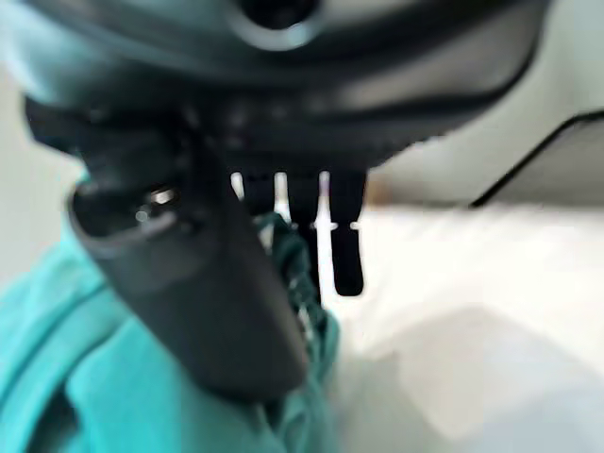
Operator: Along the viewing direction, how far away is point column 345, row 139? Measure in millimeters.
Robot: 65 mm
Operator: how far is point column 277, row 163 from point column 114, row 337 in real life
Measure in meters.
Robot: 0.069 m
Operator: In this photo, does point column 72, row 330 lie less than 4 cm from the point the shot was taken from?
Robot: No
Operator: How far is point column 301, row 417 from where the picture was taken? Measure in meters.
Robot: 0.097 m
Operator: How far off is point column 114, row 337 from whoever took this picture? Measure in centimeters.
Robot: 8.2 cm
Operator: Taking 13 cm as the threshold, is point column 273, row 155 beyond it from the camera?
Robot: No
